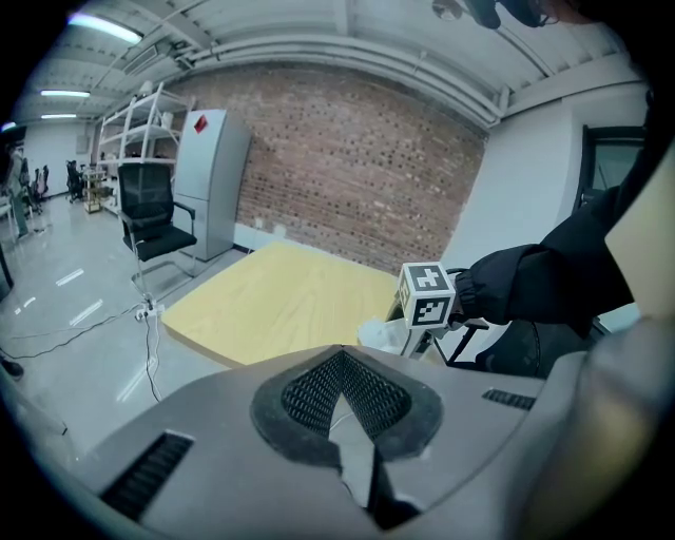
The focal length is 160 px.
What's the distance between the grey cabinet seen at x=207, y=178 and the point at x=450, y=225, in meters?
Approximately 2.6 m.
i need the depth for the grey cabinet seen at x=207, y=178
Measure in meters.
Approximately 1.1 m.
How far is the point at x=329, y=329 from me, looking through this camera, in meters?
Approximately 0.3 m.
In this picture, how far from the camera is the point at x=430, y=299, in meters?
Approximately 0.2 m.
Calculate the distance from the point at x=438, y=164 to the point at x=430, y=299. Measure in meters.
Approximately 1.9 m.
How far does the point at x=450, y=225 lie from the point of view of this shot, in meters?
Approximately 1.6 m.
Work out how far the point at x=438, y=164 is from the camera's viewpoint. Measure in meters.
Approximately 1.4 m.
For this image, determine the depth of the point at x=266, y=214. Measure in meters.
Approximately 1.7 m.
